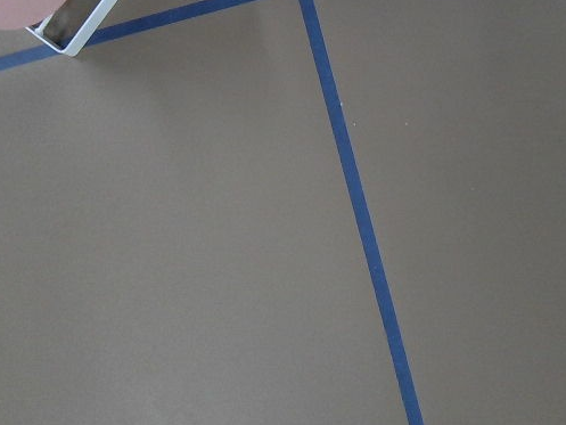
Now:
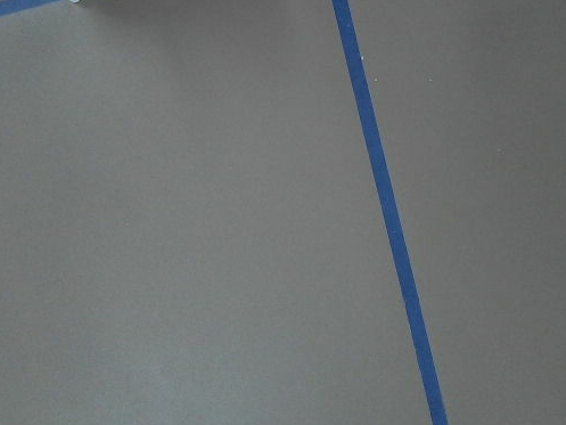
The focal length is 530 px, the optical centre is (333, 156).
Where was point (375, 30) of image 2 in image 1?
[353, 78]
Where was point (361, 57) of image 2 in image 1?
[340, 103]
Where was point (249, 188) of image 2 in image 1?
[237, 228]
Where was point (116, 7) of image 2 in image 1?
[111, 60]
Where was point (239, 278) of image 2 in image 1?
[228, 314]
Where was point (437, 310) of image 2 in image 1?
[418, 342]
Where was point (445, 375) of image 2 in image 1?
[427, 405]
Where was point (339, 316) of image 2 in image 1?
[324, 349]
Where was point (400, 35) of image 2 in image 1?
[376, 82]
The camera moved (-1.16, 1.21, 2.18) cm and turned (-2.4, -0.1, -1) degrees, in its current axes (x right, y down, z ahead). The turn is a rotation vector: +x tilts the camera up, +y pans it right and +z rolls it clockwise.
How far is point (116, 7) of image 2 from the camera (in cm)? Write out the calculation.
Match in image 1: (111, 60)
Lens distortion: small
Without the rotation = (111, 60) rotated by (2.4, 0.1, 1) degrees = (112, 33)
Disparity in y = 33 - 7 = 26 px
Pixels from centre = 33 - 156 = -123 px
Depth = (focal length * move down - pixels from centre * move ahead) / disparity = (530 * 1.21 - (-123) * 2.18) / 26 = (641.3 - (-268.14)) / 26 = 909.44 / 26 = 35.0 cm
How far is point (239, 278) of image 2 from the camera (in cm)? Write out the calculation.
Match in image 1: (228, 314)
Lens distortion: small
Without the rotation = (228, 314) rotated by (2.4, 0.1, 1) degrees = (228, 288)
Disparity in x = 228 - 239 = -11 px
Pixels from centre = 228 - 333 = -105 px
Depth = (focal length * move right - pixels from centre * move ahead) / disparity = (530 * (-1.16) - (-105) * 2.18) / (-11) = (-614.8 - (-228.9)) / (-11) = -385.9 / (-11) = 35.1 cm
